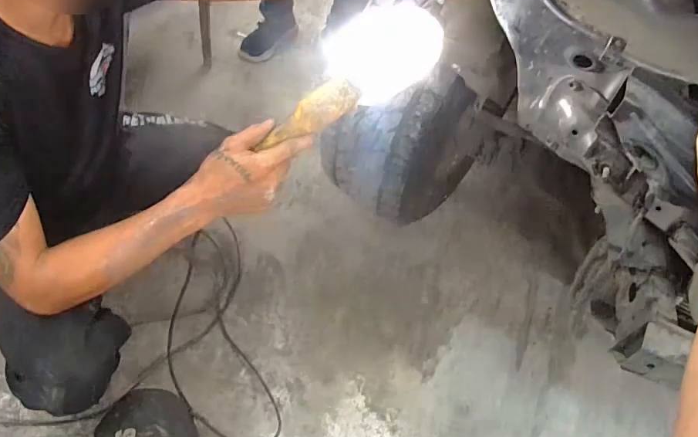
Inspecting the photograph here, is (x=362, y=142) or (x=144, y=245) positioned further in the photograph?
(x=362, y=142)

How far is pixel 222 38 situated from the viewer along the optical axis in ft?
5.284

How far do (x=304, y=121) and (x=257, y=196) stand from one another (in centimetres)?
10.1

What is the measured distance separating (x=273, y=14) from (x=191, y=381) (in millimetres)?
1250

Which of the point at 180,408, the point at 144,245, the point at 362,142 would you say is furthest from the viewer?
the point at 362,142

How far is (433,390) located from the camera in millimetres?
947

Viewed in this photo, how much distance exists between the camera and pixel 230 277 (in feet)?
3.236

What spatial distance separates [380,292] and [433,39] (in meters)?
0.577

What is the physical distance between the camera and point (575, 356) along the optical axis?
108.0 centimetres

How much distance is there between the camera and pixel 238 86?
139.0 centimetres

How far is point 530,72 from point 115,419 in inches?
28.47

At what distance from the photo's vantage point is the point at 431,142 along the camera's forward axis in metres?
0.854

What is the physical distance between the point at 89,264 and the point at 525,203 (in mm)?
1233

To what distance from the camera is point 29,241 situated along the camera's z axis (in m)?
0.426

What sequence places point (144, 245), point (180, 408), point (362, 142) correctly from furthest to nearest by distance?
point (362, 142) > point (180, 408) > point (144, 245)

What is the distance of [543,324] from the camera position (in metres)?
1.127

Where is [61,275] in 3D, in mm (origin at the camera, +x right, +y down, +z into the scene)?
(-325, 63, 459)

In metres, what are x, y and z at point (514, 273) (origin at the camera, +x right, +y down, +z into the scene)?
(0.438, 0.145, 1.198)

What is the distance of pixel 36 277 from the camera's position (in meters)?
0.443

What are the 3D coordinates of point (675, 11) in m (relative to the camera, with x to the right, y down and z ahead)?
(0.436, -0.283, 0.482)

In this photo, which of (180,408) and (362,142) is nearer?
(180,408)

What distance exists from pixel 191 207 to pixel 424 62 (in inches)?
17.78
